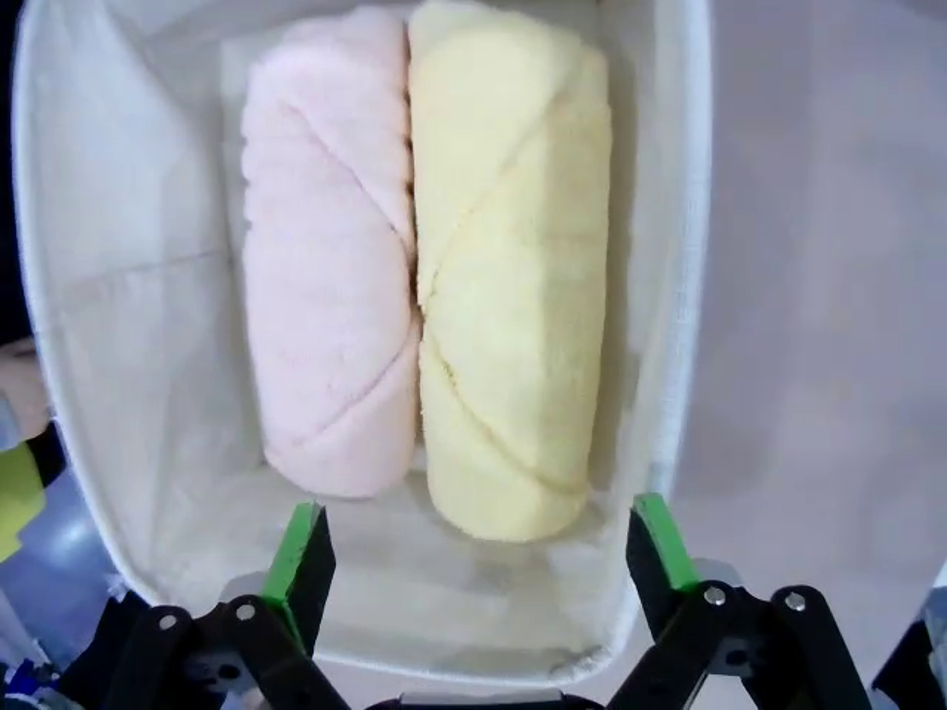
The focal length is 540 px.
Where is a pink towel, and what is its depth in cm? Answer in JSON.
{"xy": [333, 268], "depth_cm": 20.9}
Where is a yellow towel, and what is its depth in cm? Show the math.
Position in the image: (509, 281)
Endpoints: (419, 278), (607, 272)
Apparent size = √((607 − 419)² + (278 − 272)²) = 188 px
Physical size ≈ 7.4 cm
Depth = focal length × physical size / apparent size = 540 × 7.4 / 188 = 21.3 cm
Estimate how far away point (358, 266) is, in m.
0.209
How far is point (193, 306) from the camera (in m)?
0.243
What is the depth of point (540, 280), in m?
0.194
